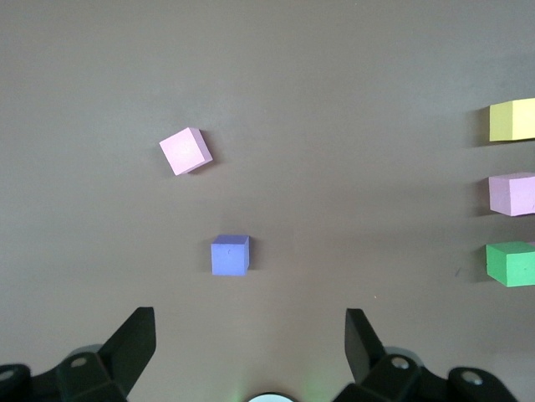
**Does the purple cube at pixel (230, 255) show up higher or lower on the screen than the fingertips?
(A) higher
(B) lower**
A

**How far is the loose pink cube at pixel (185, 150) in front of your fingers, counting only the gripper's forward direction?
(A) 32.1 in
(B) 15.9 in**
B

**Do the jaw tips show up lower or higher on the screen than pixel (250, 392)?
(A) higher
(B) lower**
A

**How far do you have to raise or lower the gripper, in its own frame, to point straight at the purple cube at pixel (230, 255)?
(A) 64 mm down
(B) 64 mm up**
A

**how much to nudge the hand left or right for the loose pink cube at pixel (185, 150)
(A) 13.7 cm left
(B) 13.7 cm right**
A

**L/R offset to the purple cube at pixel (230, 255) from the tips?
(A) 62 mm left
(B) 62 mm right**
A

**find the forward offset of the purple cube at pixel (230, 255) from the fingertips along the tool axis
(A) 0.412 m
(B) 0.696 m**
A

